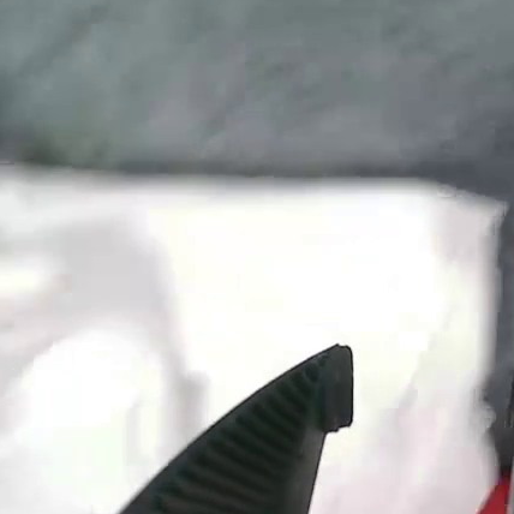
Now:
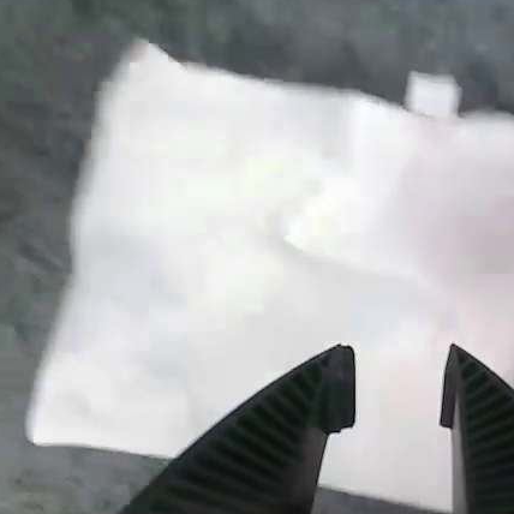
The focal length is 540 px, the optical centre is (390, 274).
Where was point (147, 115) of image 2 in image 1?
[19, 200]
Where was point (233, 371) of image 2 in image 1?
[168, 442]
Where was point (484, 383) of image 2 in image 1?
on the gripper
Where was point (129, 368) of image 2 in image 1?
[65, 443]
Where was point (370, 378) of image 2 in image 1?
hidden
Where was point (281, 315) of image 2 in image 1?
[206, 387]
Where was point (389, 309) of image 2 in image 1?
hidden
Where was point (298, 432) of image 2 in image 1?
on the gripper
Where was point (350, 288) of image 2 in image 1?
[274, 357]
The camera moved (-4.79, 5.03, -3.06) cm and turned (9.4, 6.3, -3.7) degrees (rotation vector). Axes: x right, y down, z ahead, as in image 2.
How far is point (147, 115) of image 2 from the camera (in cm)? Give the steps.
Match in image 1: (19, 200)
Lens distortion: small
With the camera's turn undone = (19, 200) rotated by (-9.4, -6.3, 3.7) degrees = (-67, 259)
Disparity in x = -67 - 147 = -214 px
Pixels from centre = -67 - 390 = -457 px
Depth = (focal length · move right - pixels from centre · move ahead) / disparity = (540 · (-4.79) - (-457) · (-3.06)) / (-214) = (-2586.6 - 1398.42) / (-214) = -3985.02 / (-214) = 18.6 cm
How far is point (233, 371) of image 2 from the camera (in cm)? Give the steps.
Match in image 1: (168, 442)
Lens distortion: small
With the camera's turn undone = (168, 442) rotated by (-9.4, -6.3, 3.7) degrees = (61, 539)
Disparity in x = 61 - 233 = -172 px
Pixels from centre = 61 - 390 = -329 px
Depth = (focal length · move right - pixels from centre · move ahead) / disparity = (540 · (-4.79) - (-329) · (-3.06)) / (-172) = (-2586.6 - 1006.74) / (-172) = -3593.34 / (-172) = 20.9 cm
